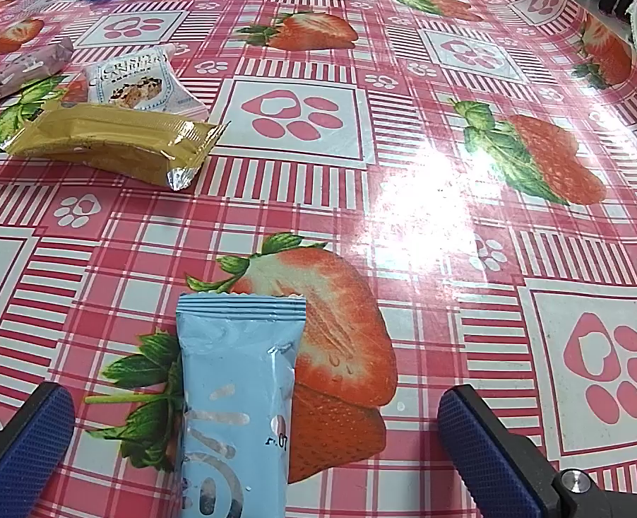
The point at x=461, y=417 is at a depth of 96 millimetres.
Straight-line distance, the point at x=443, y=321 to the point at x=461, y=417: 41 millimetres.
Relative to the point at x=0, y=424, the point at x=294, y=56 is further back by 147 millimetres.
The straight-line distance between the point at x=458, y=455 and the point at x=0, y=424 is 123 millimetres.
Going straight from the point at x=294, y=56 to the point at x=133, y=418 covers 215 millimetres.
